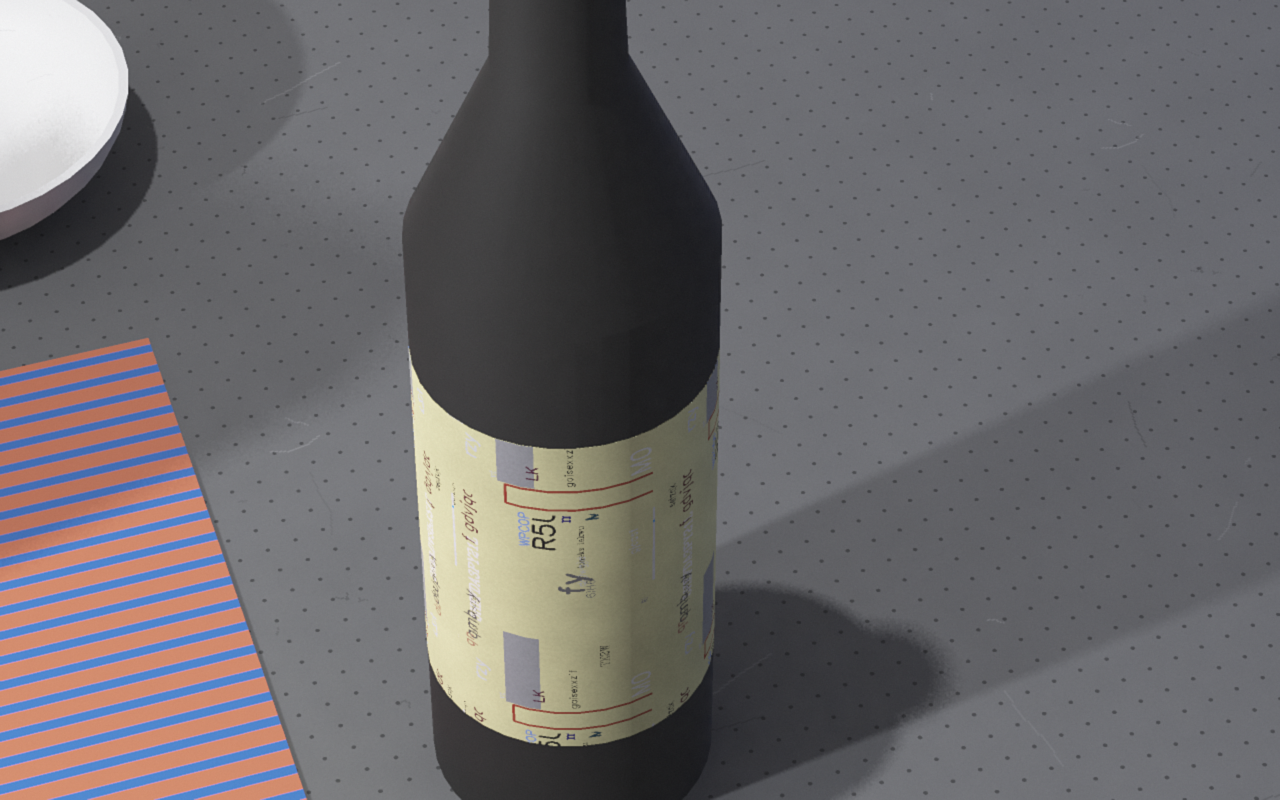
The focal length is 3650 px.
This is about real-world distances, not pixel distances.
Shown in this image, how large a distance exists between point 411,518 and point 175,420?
0.081m

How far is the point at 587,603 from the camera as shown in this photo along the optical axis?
0.902 m

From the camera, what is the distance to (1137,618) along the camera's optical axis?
102.5 centimetres

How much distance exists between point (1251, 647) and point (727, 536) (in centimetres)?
15.1

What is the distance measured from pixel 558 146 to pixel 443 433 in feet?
0.302

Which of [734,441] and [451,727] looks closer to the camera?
[451,727]

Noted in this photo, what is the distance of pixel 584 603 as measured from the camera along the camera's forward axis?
902 mm

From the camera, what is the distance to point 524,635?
912 millimetres

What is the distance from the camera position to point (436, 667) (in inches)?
37.54

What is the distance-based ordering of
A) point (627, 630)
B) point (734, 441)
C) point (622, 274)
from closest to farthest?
point (622, 274) → point (627, 630) → point (734, 441)

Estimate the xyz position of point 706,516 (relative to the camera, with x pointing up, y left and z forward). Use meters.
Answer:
(-0.029, -0.017, 0.914)

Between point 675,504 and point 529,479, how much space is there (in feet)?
0.137

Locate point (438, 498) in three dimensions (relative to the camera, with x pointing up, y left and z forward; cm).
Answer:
(-2.4, 5.0, 89.9)

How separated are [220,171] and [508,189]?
349mm

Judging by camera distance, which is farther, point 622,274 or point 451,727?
point 451,727

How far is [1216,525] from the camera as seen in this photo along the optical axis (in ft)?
3.446

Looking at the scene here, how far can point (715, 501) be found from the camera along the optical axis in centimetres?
92.2

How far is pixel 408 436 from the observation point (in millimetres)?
1076

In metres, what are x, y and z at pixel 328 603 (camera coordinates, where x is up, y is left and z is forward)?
(-0.057, 0.088, 1.029)

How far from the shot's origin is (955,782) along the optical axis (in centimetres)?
98.4

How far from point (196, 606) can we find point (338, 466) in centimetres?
6.7

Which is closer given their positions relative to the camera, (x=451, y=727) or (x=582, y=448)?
(x=582, y=448)

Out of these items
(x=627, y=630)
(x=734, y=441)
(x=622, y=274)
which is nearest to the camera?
(x=622, y=274)
